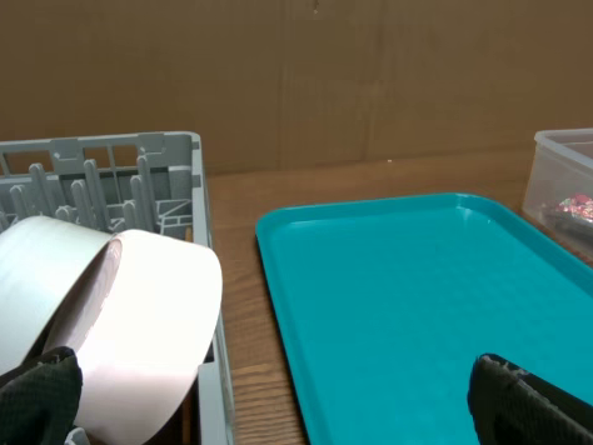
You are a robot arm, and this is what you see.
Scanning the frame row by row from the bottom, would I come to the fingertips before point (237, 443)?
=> no
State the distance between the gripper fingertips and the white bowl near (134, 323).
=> approx. 10.9 centimetres
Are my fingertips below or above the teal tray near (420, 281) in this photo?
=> below
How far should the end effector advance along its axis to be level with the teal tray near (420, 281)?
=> approx. 25.2 centimetres
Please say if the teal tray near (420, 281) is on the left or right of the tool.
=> right
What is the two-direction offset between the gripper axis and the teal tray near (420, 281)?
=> 13.6 centimetres right / 14.4 centimetres down
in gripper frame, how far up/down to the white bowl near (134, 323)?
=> 4.8 centimetres down
